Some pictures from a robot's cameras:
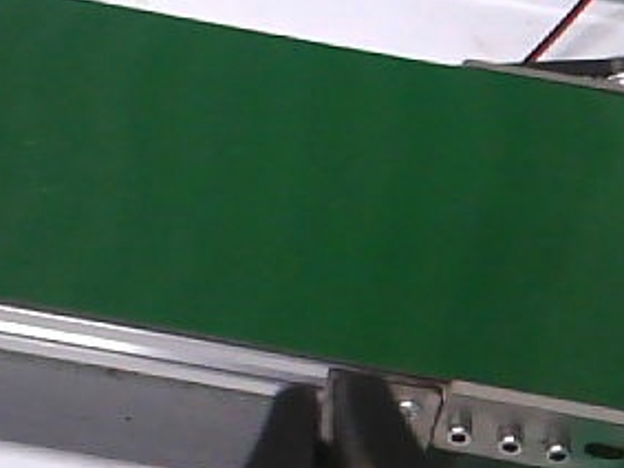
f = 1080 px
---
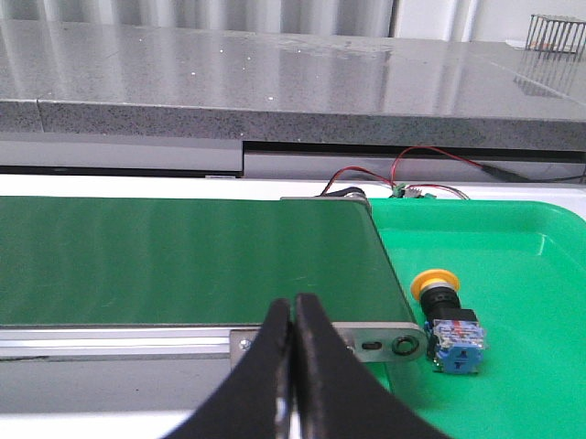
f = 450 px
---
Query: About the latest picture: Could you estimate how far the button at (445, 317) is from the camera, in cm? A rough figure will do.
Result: 32
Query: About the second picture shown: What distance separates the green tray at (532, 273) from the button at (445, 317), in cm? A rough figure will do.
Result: 15
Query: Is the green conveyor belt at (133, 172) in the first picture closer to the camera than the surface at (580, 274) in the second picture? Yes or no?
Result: yes
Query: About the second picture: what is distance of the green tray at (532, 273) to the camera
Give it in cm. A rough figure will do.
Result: 42
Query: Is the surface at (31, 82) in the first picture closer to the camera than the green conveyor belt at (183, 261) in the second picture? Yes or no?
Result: no
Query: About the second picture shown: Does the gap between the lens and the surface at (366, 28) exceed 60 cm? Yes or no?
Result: yes
